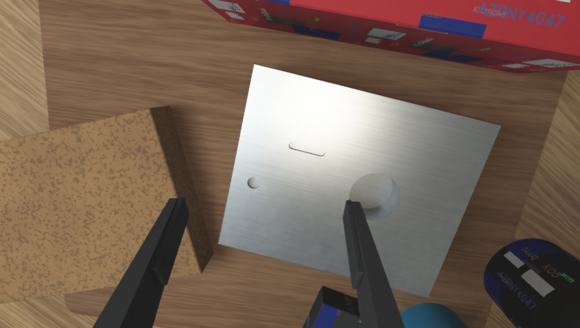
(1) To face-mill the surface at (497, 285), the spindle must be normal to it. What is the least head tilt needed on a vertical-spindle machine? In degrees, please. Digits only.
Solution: 90
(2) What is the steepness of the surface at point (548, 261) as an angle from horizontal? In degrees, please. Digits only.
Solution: 90
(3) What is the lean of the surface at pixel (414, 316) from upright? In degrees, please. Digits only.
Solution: 7
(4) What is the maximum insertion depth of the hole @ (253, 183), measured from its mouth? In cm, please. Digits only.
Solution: 0.3
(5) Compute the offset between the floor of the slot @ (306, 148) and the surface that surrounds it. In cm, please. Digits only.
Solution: 0.3
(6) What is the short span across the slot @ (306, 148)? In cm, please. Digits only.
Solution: 0.5
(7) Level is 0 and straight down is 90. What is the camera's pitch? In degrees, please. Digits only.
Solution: 75
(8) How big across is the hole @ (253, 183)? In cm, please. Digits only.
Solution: 0.8
